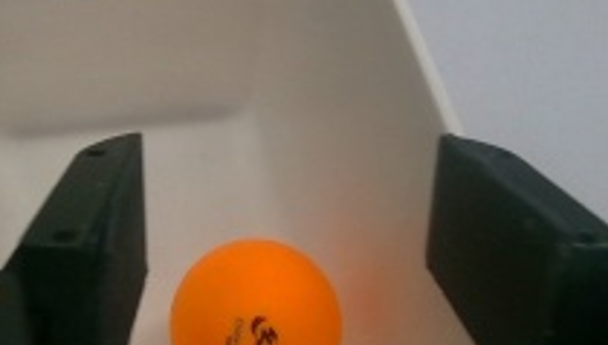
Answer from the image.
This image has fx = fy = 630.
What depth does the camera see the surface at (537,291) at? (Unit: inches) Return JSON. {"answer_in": 3.1}
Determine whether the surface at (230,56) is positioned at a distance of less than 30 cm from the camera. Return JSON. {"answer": true}
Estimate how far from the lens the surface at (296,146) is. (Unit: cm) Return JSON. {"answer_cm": 19.2}
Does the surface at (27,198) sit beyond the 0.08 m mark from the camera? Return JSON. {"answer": true}
